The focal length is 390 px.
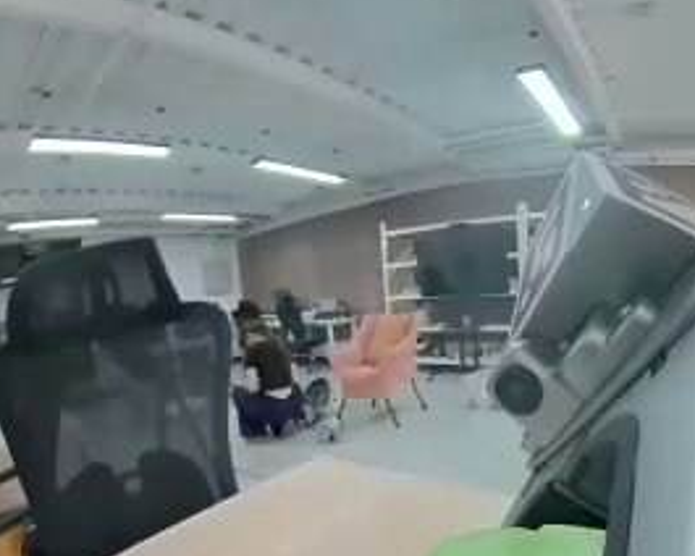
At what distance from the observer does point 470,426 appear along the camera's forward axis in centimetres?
276.5

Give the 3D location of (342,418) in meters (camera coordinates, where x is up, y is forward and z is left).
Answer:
(-1.178, 3.445, 0.097)

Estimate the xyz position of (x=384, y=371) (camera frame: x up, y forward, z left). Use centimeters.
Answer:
(-72.5, 319.5, -26.4)

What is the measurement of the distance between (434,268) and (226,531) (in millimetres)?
4651

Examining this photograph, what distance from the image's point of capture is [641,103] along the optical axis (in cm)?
316.1

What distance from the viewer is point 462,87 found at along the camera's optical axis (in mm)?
3661

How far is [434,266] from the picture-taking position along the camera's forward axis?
16.068ft

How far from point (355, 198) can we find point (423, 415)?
335.8 cm

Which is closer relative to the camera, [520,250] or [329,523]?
[329,523]

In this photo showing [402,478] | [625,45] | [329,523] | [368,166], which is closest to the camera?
[329,523]

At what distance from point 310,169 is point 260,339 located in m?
2.607

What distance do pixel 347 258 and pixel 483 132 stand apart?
2.363 metres

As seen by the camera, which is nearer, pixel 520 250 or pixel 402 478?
pixel 402 478

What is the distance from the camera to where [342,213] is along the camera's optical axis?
19.239 ft

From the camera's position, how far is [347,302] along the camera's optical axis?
220.01 inches

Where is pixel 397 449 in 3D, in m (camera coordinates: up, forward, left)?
(-1.121, 2.527, -0.268)

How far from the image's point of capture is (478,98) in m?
3.799

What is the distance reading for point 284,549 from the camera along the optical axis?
350 mm

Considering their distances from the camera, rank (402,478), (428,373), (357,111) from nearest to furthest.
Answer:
(402,478), (357,111), (428,373)

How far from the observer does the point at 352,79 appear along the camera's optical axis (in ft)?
12.228

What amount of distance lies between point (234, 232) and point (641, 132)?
17.995ft

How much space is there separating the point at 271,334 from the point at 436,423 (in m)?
1.490
